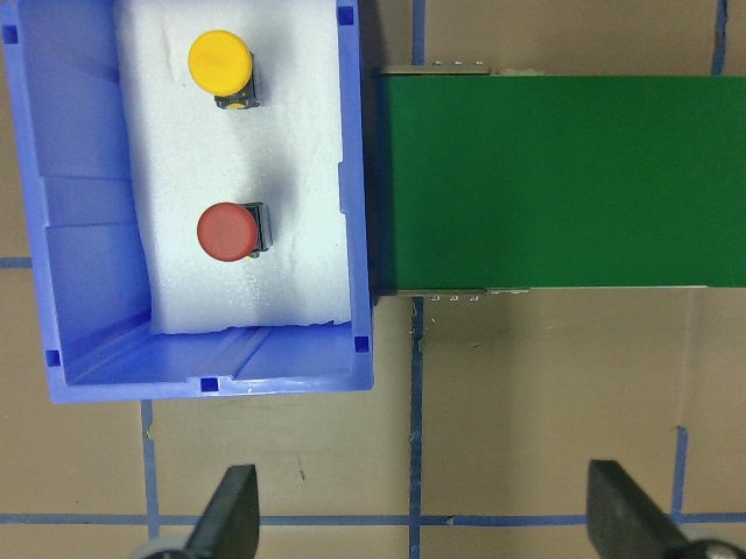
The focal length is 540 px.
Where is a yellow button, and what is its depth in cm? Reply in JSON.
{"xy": [222, 66], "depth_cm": 33.2}
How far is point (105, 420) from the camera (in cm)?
47.9
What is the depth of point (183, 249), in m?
0.423
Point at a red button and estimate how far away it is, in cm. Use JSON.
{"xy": [226, 227], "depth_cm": 34.5}
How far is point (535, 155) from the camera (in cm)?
38.1
